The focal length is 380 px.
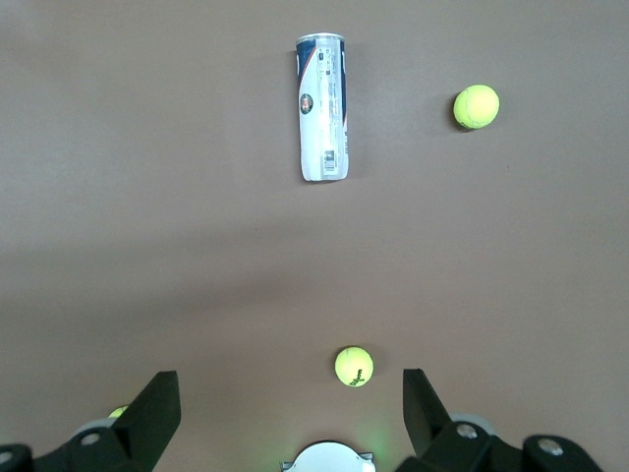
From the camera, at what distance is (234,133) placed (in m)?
0.64

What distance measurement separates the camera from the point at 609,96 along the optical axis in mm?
629

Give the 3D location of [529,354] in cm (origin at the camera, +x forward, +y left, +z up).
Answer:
(72.7, -40.9, -22.5)

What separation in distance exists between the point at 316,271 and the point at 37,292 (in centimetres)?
51.2

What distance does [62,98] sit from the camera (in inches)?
24.44

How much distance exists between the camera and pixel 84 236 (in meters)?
0.67

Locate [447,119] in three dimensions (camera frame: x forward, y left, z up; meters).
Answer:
(0.636, -0.220, 0.198)

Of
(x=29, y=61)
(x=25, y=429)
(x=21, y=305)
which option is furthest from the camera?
(x=25, y=429)

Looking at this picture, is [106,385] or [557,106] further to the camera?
[106,385]

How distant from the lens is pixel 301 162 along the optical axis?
64.9 cm

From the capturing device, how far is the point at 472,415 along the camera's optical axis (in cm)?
75.3

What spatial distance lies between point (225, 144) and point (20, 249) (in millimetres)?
417

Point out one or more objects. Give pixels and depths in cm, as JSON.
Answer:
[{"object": "tennis can", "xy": [323, 109], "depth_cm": 56.4}]

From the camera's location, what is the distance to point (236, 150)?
64.2cm

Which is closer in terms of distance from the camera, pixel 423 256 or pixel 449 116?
pixel 449 116

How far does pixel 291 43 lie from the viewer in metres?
0.61

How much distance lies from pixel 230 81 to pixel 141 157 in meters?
0.20

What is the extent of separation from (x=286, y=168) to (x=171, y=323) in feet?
1.17
